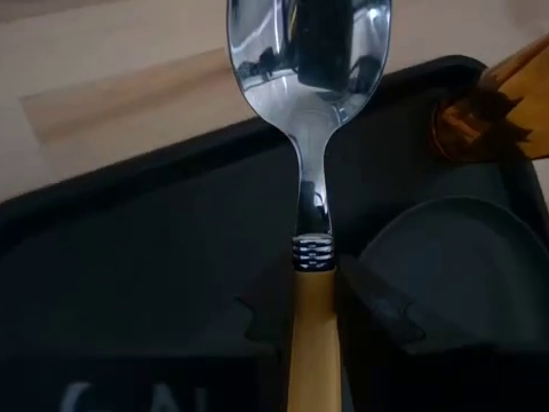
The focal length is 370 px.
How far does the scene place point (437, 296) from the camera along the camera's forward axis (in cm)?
32.6

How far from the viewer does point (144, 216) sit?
24.4 cm

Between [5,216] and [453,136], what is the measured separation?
32.3 centimetres

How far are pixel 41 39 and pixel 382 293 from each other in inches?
10.17

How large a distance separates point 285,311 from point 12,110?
9.29 inches

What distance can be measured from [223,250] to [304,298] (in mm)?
172

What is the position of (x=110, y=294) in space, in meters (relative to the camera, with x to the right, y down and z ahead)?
(-0.104, 0.056, 0.235)

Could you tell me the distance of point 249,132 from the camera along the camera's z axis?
0.848 feet

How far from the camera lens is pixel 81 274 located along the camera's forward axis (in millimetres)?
229

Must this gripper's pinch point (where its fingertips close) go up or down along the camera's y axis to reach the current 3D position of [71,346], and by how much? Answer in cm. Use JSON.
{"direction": "down", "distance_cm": 6.5}

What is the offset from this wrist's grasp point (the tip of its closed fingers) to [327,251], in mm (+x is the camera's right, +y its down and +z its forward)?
(2, -8, -10)

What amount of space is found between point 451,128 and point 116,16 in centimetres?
26.9

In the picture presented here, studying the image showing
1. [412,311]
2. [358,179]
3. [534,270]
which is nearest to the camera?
[412,311]

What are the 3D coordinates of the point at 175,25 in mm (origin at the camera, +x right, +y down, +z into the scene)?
(-69, -126, 260)

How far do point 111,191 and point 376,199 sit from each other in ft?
0.656

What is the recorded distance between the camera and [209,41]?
0.879 ft

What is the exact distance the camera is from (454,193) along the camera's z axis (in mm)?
337

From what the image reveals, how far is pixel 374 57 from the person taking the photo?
0.103m

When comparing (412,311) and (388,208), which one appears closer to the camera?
(412,311)

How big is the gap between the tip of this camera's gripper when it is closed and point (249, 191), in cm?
16.8

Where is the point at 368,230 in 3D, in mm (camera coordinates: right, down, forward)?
(77, 20, 300)

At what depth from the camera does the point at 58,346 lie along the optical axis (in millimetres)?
223

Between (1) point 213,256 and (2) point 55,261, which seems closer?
(2) point 55,261

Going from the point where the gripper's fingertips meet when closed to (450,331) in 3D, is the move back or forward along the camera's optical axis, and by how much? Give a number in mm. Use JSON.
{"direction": "back", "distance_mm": 47}

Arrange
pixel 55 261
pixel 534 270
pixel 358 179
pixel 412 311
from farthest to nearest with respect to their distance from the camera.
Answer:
pixel 534 270 > pixel 358 179 > pixel 55 261 > pixel 412 311

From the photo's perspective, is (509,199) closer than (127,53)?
No

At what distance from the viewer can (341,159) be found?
0.294 metres
